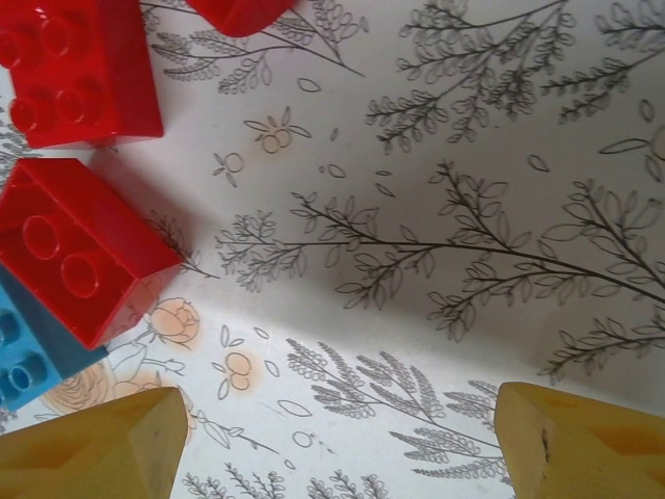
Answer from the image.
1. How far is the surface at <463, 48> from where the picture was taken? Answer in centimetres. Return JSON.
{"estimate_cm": 9.6}
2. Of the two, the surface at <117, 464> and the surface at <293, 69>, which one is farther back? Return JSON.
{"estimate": "surface at <293, 69>"}
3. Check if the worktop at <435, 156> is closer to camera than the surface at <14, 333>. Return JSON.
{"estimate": true}
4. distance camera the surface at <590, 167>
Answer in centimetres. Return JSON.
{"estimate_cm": 9.4}
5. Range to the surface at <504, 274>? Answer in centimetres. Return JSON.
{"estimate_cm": 10.4}
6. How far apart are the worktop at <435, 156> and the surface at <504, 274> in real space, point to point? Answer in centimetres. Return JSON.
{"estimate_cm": 3.5}
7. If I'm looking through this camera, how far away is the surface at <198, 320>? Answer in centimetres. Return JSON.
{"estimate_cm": 13.3}
